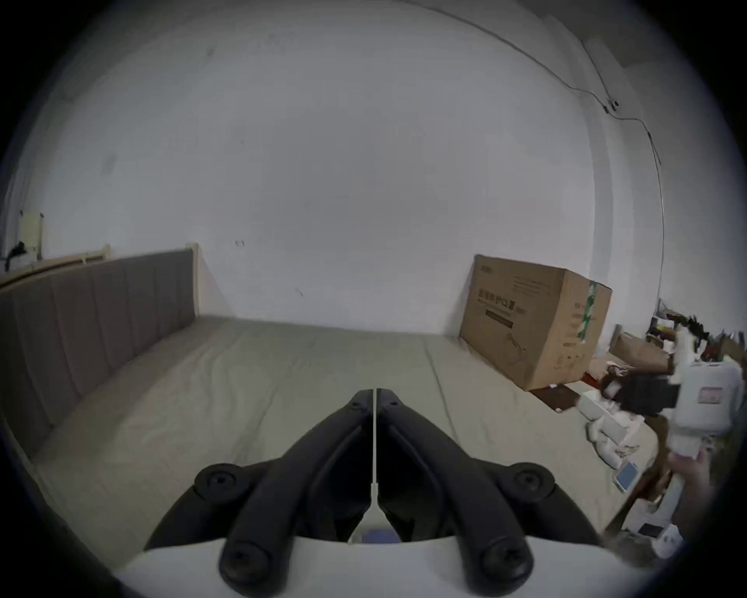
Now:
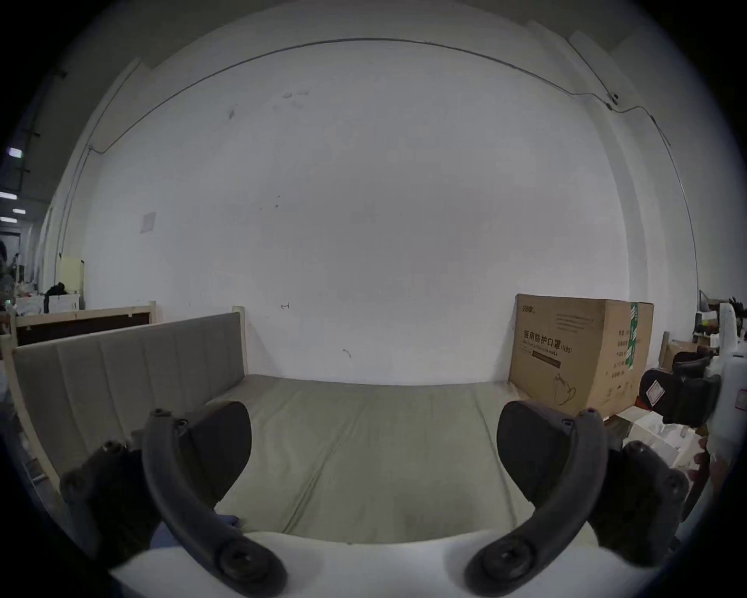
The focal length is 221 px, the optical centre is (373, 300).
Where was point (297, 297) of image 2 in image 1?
[253, 232]
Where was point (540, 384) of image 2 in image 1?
[490, 343]
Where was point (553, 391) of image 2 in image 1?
[503, 351]
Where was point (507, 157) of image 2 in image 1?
[489, 124]
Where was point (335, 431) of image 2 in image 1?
[283, 369]
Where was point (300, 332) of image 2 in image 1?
[253, 269]
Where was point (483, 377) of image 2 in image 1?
[435, 330]
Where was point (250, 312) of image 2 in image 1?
[204, 249]
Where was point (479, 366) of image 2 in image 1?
[431, 318]
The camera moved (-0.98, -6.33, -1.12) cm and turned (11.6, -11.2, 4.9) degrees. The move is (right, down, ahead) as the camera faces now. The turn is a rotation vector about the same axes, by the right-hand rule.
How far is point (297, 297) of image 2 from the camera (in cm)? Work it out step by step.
Match in image 1: (253, 232)
Lens distortion: too large to triangulate
Estimated depth ~ 109.2 cm
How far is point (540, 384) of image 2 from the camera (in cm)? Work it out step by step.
Match in image 1: (490, 343)
Lens distortion: too large to triangulate
Estimated depth ~ 79.3 cm
